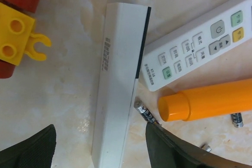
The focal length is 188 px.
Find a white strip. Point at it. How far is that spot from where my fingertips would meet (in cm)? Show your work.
Where the fingertips would meet: at (103, 128), depth ≈ 14.9 cm
White strip: at (118, 86), depth ≈ 14.6 cm
Ahead = object depth - fingertip depth = 14.6 - 14.9 = -0.3 cm
Right of the fingertips ≈ 1.2 cm
Down from the fingertips ≈ -3.3 cm
Total distance = √(ahead² + right² + down²) = √((-0.3)² + 1.2² + (-3.3)²) = 3.5 cm
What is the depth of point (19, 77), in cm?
15.2
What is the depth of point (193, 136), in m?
0.229
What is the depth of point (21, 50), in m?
0.118
